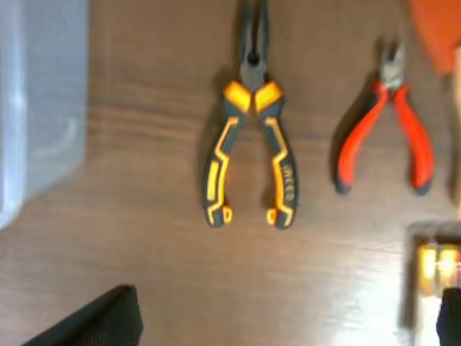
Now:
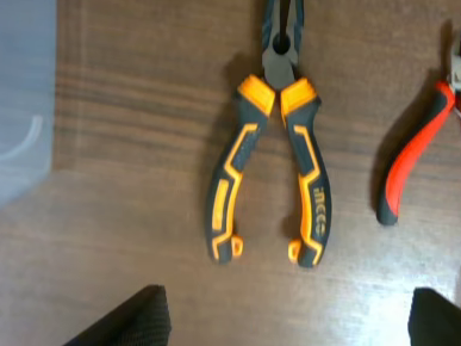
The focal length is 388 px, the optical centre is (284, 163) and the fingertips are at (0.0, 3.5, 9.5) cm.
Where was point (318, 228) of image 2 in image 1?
[288, 196]
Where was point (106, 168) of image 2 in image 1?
[125, 158]
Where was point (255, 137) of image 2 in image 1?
[237, 129]
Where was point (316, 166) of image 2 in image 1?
[284, 148]
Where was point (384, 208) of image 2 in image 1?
[340, 181]
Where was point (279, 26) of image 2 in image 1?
[251, 45]
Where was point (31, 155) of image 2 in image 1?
[69, 149]
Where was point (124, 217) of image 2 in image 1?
[139, 195]
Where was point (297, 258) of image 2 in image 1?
[274, 221]
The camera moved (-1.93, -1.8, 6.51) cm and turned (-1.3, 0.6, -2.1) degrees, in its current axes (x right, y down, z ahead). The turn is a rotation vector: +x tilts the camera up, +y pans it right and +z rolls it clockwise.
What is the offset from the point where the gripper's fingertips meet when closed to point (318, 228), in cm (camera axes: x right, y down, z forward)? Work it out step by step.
Match in image 1: (288, 196)
Lens distortion: small
Corrected for the turn = (288, 196) rotated by (1.3, -0.6, 2.1) degrees = (283, 187)
Disparity in y = 187 - 228 = -41 px
Pixels from centre = 187 - 163 = 24 px
Depth = (focal length * move down - pixels from centre * move ahead) / disparity = (388 * (-1.8) - 24 * 6.51) / (-41) = (-698.4 - 156.24) / (-41) = -854.64 / (-41) = 20.8 cm
Right of the camera = (x - centre x) * depth / focal length = (318 - 284) * 20.8 / 388 = 1.8 cm
Down from the camera = (y - centre y) * depth / focal length = (228 - 163) * 20.8 / 388 = 3.5 cm
From the fingertips = (right, down, depth) - fingertips = (1.8, 3.5, 20.8) - (0.0, 3.5, 9.5) = (1.8, 0.0, 11.3) cm
Between the fingers? no
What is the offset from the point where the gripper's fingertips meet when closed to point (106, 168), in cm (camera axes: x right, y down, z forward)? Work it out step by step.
Match in image 1: (125, 158)
Lens distortion: small
Corrected for the turn = (125, 158) rotated by (1.3, -0.6, 2.1) degrees = (121, 143)
Disparity in y = 143 - 168 = -25 px
Pixels from centre = 143 - 163 = -20 px
Depth = (focal length * move down - pixels from centre * move ahead) / disparity = (388 * (-1.8) - (-20) * 6.51) / (-25) = (-698.4 - (-130.2)) / (-25) = -568.2 / (-25) = 22.7 cm
Right of the camera = (x - centre x) * depth / focal length = (106 - 284) * 22.7 / 388 = -10.4 cm
Down from the camera = (y - centre y) * depth / focal length = (168 - 163) * 22.7 / 388 = 0.3 cm
From the fingertips = (right, down, depth) - fingertips = (-10.4, 0.3, 22.7) - (0.0, 3.5, 9.5) = (-10.4, -3.2, 13.2) cm
Between the fingers? no
